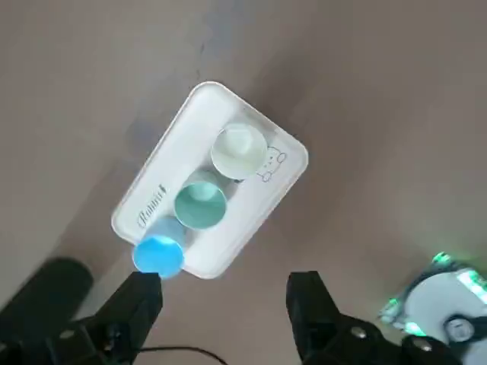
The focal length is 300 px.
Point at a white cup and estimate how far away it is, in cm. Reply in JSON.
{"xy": [239, 150], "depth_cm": 44.1}
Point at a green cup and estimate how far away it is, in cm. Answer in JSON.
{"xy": [200, 201], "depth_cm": 48.7}
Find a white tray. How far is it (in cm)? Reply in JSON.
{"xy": [211, 106], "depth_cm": 45.0}
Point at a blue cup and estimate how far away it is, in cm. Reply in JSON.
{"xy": [160, 251], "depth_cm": 46.4}
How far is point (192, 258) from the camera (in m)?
0.54
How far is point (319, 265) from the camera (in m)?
0.58
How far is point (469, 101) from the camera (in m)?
0.49
